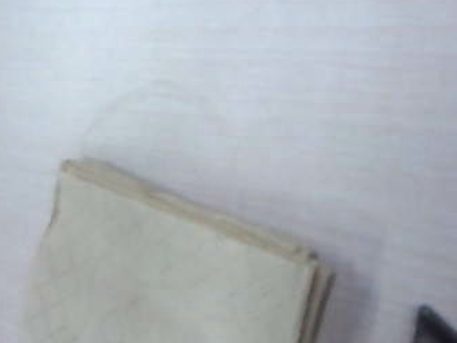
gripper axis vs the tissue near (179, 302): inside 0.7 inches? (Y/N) N
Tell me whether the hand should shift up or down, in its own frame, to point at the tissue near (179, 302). It's down in the gripper's frame.
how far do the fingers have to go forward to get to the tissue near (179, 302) 0.029 meters along the approach axis.
